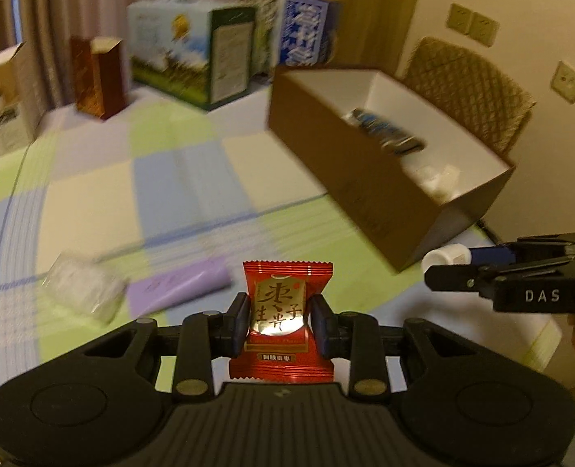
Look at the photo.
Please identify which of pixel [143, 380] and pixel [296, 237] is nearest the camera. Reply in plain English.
The nearer one is pixel [143, 380].
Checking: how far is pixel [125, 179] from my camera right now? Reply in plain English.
Somewhere near 38.2 centimeters.
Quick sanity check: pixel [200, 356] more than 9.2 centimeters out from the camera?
no
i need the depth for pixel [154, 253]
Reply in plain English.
It's roughly 31.6 centimeters from the lens.
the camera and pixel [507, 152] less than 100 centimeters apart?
yes
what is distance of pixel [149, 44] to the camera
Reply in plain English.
Its depth is about 48.5 centimeters.
